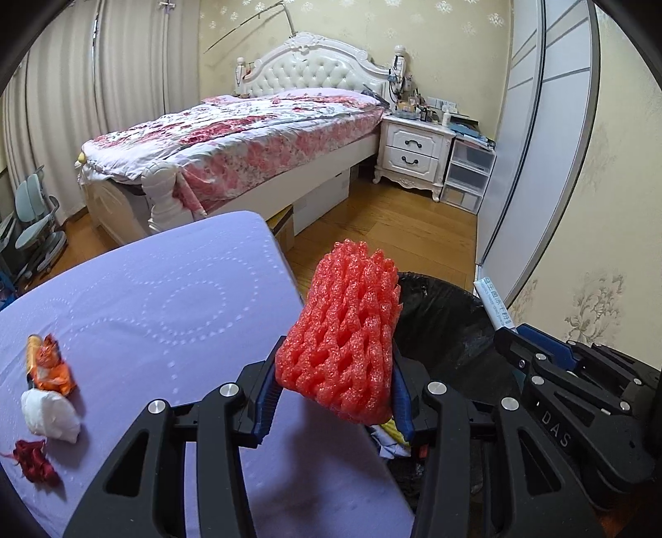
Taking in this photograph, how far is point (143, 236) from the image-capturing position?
0.72 m

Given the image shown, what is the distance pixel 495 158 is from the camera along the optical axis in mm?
1354

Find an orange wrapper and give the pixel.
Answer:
(50, 368)

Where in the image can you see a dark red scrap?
(33, 462)

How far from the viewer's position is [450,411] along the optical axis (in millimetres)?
62

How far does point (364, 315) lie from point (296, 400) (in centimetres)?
7.2

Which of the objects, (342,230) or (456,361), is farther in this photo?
(342,230)

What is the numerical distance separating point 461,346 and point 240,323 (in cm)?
27.4

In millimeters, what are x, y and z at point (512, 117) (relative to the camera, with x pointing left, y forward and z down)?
(-1043, 965, -933)

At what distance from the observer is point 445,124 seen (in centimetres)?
150.1

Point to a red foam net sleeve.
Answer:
[344,344]

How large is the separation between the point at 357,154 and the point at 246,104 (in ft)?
3.15

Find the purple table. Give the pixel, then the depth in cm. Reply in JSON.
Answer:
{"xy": [174, 315], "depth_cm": 16.5}

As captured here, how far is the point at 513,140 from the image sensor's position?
931mm

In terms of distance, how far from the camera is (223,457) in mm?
46

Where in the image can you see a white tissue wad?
[50, 416]

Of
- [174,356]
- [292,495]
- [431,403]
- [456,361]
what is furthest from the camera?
[456,361]

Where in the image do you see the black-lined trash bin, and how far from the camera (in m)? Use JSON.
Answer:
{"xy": [451, 327], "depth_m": 0.305}

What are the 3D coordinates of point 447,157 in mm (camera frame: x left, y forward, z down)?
(-804, 1517, -849)

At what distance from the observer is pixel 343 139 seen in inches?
49.31

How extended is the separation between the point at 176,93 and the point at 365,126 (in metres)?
2.43

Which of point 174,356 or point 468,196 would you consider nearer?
point 174,356

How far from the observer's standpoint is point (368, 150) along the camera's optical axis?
163.2 cm
